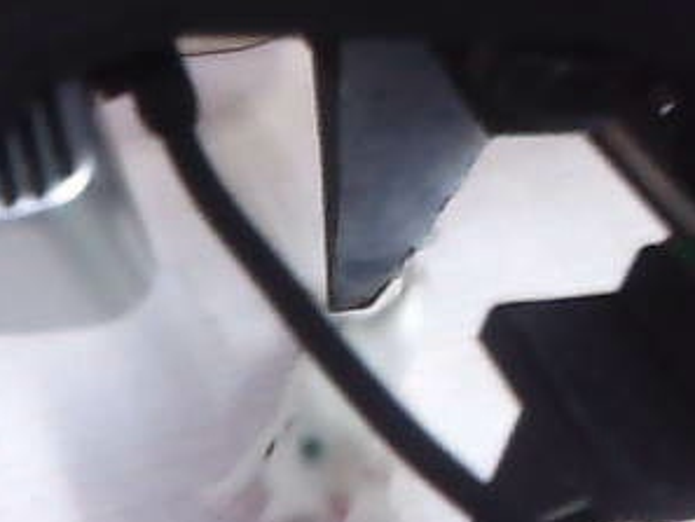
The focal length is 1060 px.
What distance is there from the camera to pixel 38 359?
0.23 m

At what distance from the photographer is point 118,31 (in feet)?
0.30

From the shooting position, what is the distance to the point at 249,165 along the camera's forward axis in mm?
276

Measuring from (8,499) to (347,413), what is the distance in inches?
2.73

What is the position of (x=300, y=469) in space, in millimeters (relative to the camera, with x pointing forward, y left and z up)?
(213, 9, -41)

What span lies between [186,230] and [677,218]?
15.8 cm

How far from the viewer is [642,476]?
10.7 cm

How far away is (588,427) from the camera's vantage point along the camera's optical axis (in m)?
0.11

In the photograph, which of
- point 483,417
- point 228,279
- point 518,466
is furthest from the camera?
point 228,279

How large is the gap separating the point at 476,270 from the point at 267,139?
0.225 feet

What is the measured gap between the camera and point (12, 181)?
0.09m

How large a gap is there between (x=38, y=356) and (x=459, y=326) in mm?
94

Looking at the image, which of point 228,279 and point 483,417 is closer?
point 483,417

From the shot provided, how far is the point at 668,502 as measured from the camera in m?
0.11

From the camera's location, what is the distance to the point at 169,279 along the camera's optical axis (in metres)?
0.25

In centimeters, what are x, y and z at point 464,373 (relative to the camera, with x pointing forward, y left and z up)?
(23.3, -2.5, -2.4)

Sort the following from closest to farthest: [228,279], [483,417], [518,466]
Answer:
[518,466]
[483,417]
[228,279]

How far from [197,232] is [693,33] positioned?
0.536 feet

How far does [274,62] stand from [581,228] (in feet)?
0.33

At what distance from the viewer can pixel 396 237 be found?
7.86 inches

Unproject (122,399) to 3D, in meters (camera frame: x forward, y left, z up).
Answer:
(0.224, 0.048, -0.029)
